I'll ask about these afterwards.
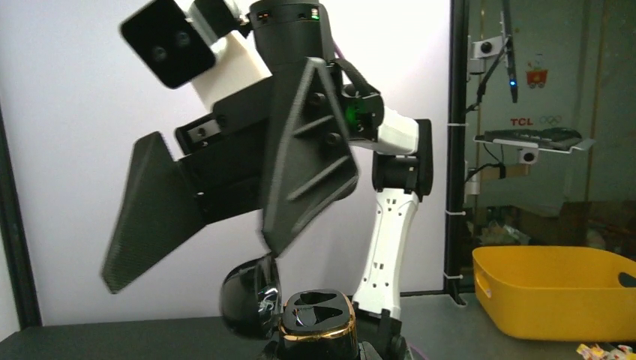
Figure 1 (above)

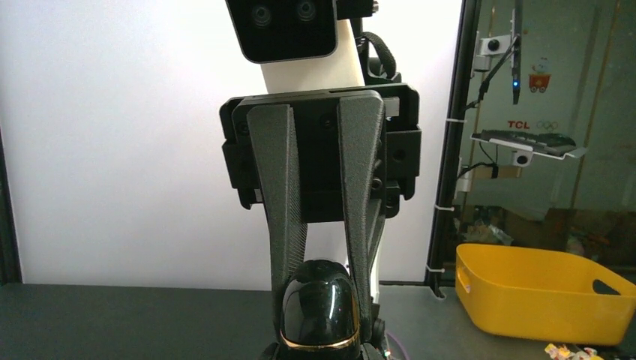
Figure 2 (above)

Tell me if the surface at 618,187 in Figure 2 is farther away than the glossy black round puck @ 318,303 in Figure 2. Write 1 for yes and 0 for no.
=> 1
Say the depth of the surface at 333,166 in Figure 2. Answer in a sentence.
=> The depth is 0.16 m.
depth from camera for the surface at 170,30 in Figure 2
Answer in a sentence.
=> Its depth is about 0.68 m.
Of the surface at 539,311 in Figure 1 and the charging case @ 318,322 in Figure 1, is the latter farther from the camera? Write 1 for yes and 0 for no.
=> 0
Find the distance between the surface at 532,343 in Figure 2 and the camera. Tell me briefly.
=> 0.63 m.
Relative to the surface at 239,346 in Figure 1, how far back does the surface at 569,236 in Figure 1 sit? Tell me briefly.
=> Around 2.07 m, I think.
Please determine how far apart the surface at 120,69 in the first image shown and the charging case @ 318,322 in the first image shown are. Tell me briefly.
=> Approximately 0.81 m.
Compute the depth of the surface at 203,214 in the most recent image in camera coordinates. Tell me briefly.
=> 0.76 m.
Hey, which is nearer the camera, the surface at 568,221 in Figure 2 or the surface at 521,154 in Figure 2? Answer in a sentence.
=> The surface at 521,154 in Figure 2 sits closer.
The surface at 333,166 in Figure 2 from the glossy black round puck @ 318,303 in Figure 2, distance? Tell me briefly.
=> About 0.08 m, straight-line.
